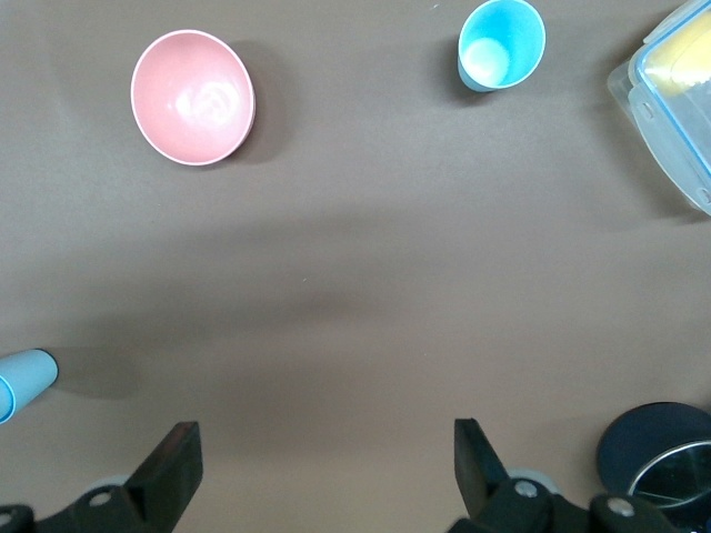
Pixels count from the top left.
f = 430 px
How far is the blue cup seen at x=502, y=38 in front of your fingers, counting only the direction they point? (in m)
0.311 metres
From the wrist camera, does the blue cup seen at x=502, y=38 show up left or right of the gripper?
Right
